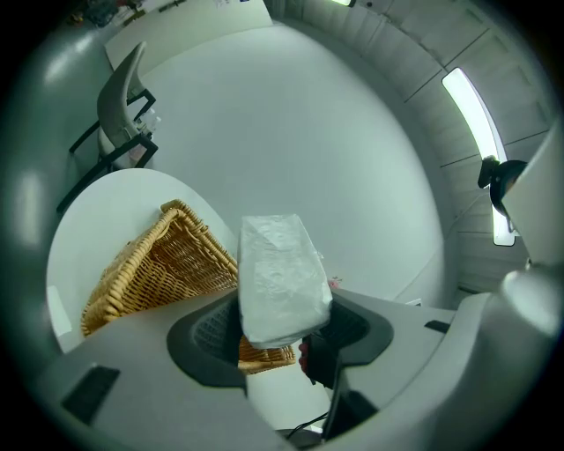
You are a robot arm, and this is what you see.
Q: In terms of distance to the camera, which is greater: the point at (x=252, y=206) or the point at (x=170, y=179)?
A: The point at (x=252, y=206)
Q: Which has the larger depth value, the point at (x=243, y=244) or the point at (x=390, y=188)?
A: The point at (x=390, y=188)
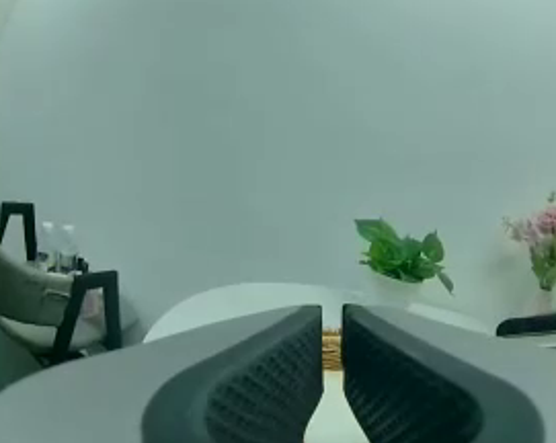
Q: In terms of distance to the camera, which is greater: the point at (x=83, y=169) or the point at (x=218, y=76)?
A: The point at (x=83, y=169)
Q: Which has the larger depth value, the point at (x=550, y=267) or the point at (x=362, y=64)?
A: The point at (x=362, y=64)
